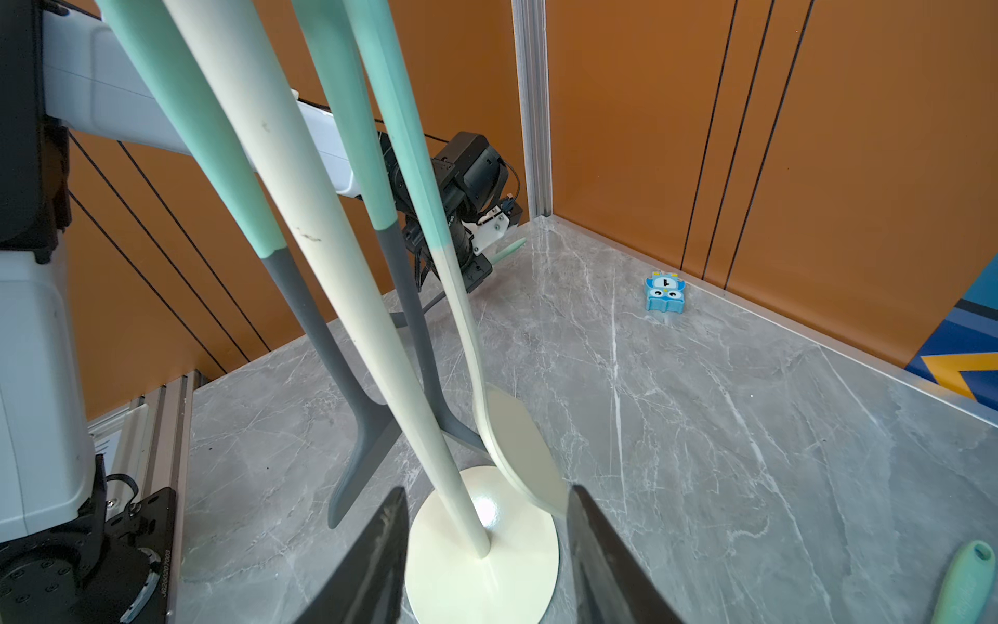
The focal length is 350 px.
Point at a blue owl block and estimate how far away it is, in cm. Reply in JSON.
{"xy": [663, 287], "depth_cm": 51.6}
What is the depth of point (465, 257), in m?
0.448
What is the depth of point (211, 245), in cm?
51.7
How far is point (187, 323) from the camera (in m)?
0.542
